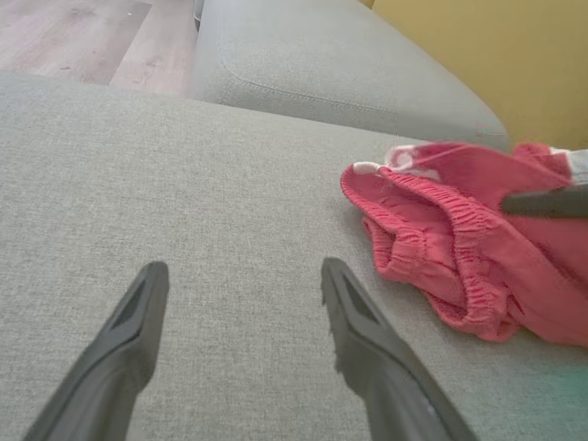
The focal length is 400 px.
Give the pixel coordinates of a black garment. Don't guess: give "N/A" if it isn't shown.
N/A
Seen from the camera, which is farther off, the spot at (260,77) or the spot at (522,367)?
the spot at (260,77)
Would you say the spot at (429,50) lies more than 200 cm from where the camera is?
no
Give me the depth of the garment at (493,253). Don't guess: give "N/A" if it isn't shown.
22.6 cm
